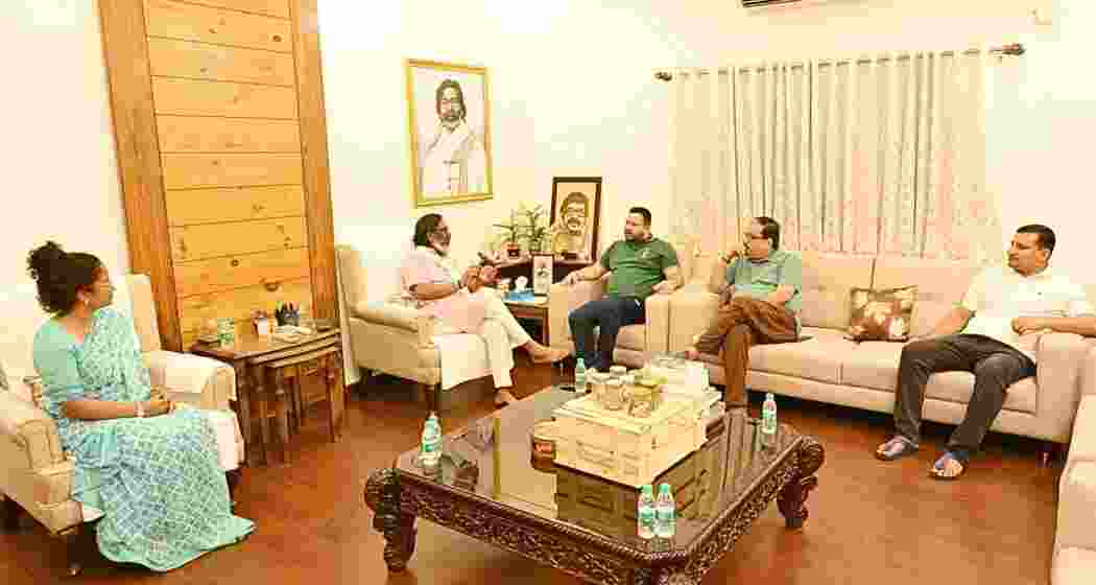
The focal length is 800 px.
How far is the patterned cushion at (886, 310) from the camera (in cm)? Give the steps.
Edges: (849, 313), (912, 313)
Real size ≈ 32.8 cm
Size in the image = 912 − 849 = 63 px
Depth = focal length × real size ÷ size in the image = 800 × 32.8 ÷ 63 = 416.5 cm
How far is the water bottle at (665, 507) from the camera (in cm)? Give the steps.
Edges: (665, 482), (665, 538)
Real size ≈ 15.5 cm
Size in the image = 538 − 482 = 56 px
Depth = focal length × real size ÷ size in the image = 800 × 15.5 ÷ 56 = 221.4 cm
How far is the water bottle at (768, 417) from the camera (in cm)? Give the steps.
Edges: (770, 392), (766, 448)
Real size ≈ 20.5 cm
Size in the image = √((770 − 766)² + (448 − 392)²) = 56 px
Depth = focal length × real size ÷ size in the image = 800 × 20.5 ÷ 56 = 292.9 cm
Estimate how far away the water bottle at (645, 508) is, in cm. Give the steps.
Edges: (646, 484), (644, 538)
Real size ≈ 15.0 cm
Size in the image = √((646 − 644)² + (538 − 484)²) = 54 px
Depth = focal length × real size ÷ size in the image = 800 × 15.0 ÷ 54 = 222.2 cm
